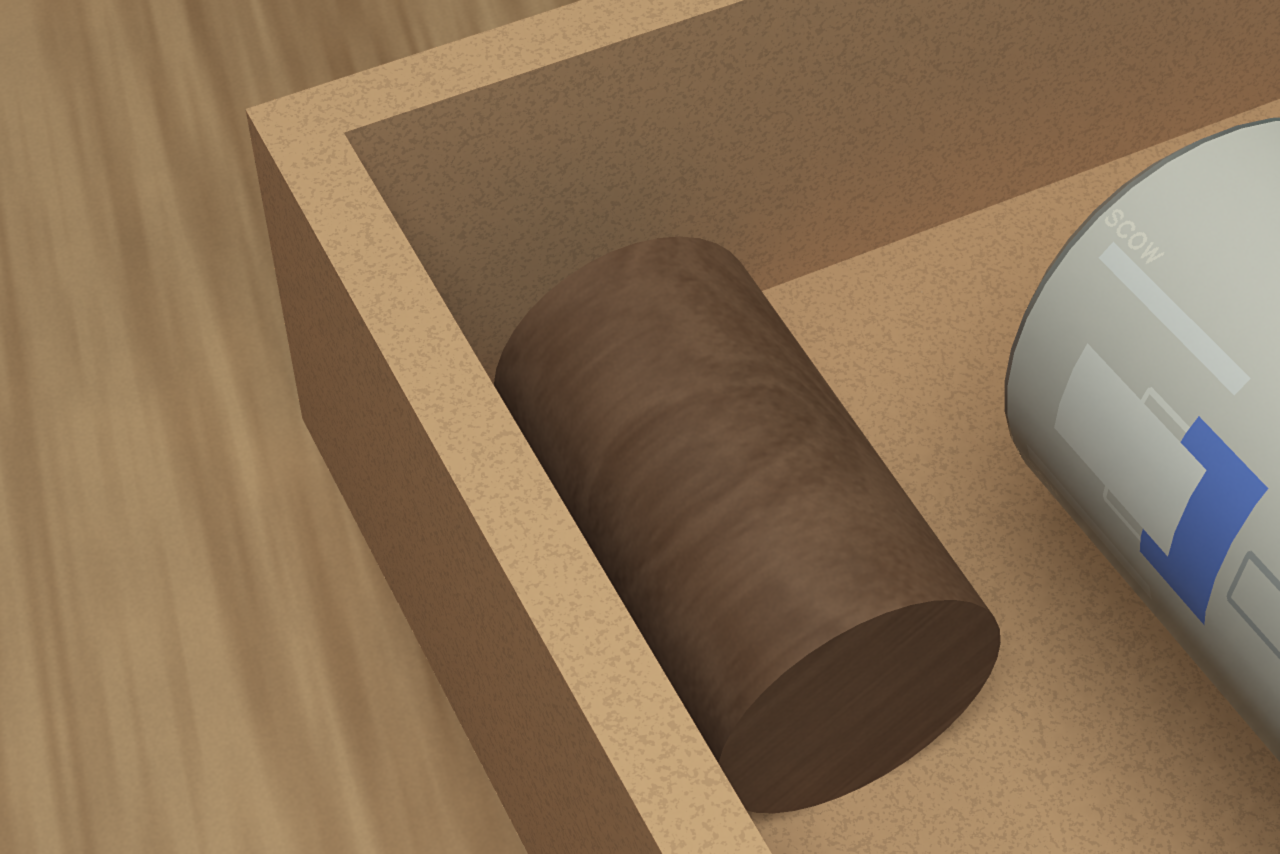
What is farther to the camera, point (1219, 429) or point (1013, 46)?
point (1013, 46)

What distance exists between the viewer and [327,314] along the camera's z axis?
35.4cm

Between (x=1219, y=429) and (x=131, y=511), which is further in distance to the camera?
(x=131, y=511)

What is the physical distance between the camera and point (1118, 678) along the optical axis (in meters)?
0.375

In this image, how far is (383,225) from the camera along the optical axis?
34.0 cm

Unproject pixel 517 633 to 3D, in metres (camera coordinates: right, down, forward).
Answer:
(-0.016, 0.027, 0.307)

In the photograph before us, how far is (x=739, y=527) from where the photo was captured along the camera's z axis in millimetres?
337

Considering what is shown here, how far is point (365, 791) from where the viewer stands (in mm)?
366

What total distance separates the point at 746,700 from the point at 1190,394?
7.8cm

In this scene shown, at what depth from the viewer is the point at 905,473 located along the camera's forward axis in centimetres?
40.2

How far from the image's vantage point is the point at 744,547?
0.335 metres

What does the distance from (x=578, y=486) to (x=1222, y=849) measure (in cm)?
11.4

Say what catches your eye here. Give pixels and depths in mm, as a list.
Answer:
- cylinder (745, 523): 337 mm

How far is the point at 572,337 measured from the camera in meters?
0.364

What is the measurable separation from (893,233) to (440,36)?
10.9 centimetres

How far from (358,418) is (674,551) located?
0.056m

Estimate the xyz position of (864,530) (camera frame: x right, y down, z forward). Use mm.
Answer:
(33, 15, 336)

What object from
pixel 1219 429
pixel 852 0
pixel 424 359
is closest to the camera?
pixel 1219 429
